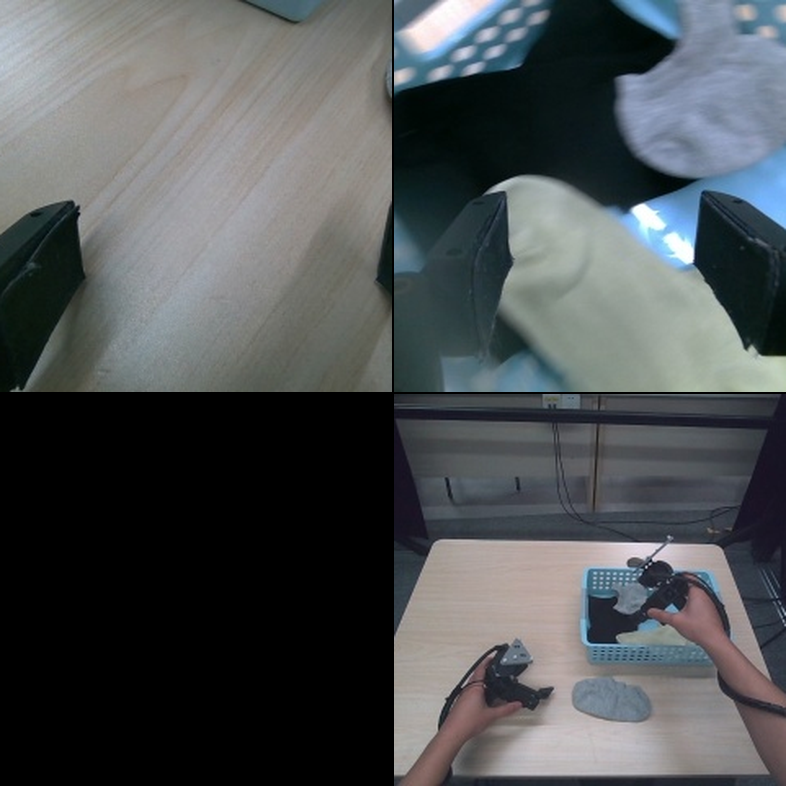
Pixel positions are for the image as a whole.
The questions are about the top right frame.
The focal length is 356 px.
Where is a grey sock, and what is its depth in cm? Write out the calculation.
Location: (716, 105)
Endpoints: (661, 170), (762, 35)
Apparent size = sqrt((762 - 661)**2 + (170 - 35)**2) = 169 px
Actual size ~ 7.8 cm
Depth = focal length * actual size / apparent size = 356 * 7.8 / 169 = 16.4 cm
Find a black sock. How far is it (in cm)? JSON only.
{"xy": [512, 123], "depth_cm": 19.5}
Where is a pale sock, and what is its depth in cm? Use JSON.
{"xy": [594, 310], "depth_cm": 18.5}
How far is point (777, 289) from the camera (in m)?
0.07
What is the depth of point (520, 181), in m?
0.18
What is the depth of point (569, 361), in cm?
17.7
